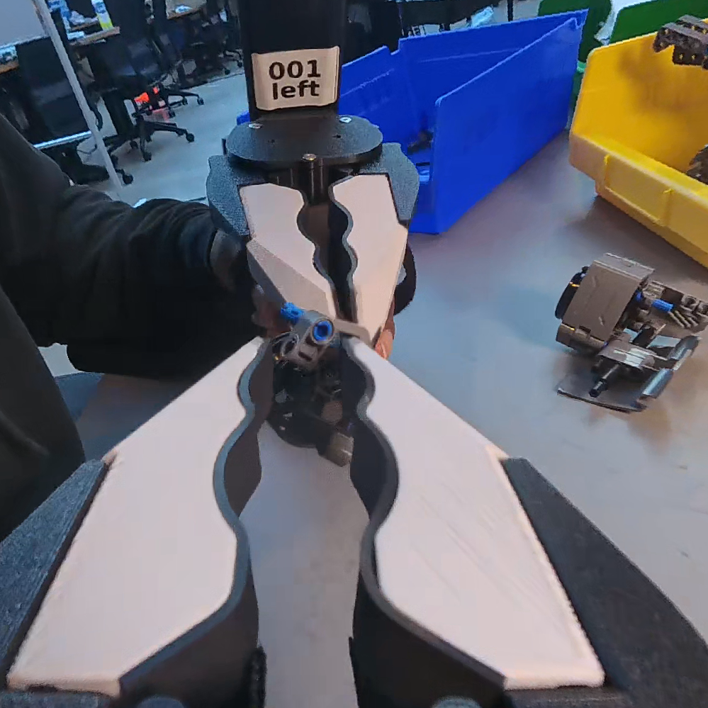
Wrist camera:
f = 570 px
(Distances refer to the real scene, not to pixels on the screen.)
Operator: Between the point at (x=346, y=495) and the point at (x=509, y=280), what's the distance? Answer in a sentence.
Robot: The distance separating the point at (x=346, y=495) and the point at (x=509, y=280) is roughly 209 millimeters.
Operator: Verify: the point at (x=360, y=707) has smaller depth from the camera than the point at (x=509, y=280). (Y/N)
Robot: Y.
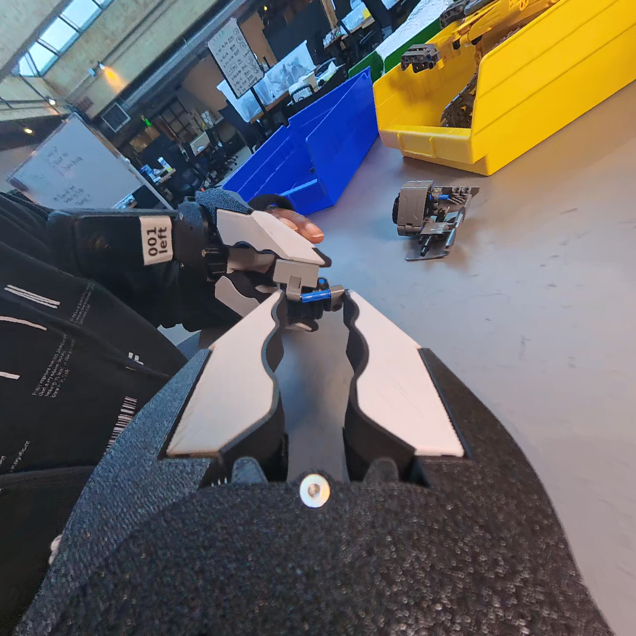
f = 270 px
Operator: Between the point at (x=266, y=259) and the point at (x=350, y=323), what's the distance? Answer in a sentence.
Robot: The distance separating the point at (x=266, y=259) and the point at (x=350, y=323) is roughly 147 millimeters.
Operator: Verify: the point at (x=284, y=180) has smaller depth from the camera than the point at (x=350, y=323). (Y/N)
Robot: N.
